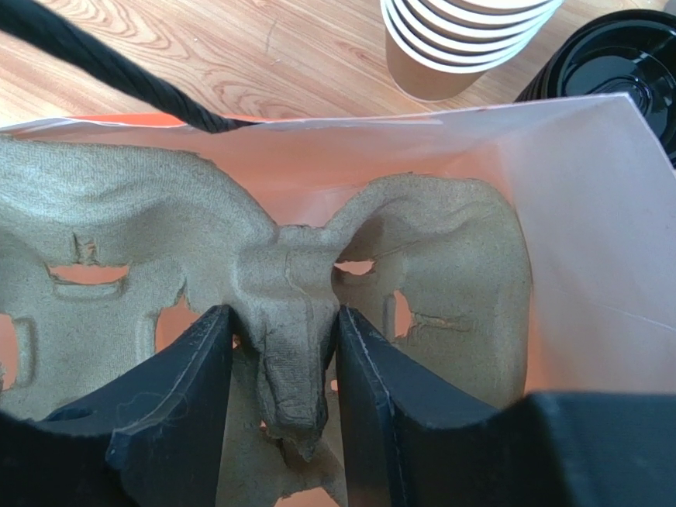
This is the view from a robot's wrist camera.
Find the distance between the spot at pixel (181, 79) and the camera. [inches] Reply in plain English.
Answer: The range from the camera to the spot at pixel (181, 79) is 14.6 in.
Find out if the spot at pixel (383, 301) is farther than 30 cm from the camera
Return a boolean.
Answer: False
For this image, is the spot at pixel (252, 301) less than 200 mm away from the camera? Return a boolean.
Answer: True
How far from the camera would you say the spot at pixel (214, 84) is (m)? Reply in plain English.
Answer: Along the camera's viewing axis, the spot at pixel (214, 84) is 0.371 m out.
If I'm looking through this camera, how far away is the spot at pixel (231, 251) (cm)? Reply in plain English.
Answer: The range from the camera to the spot at pixel (231, 251) is 12.4 cm.
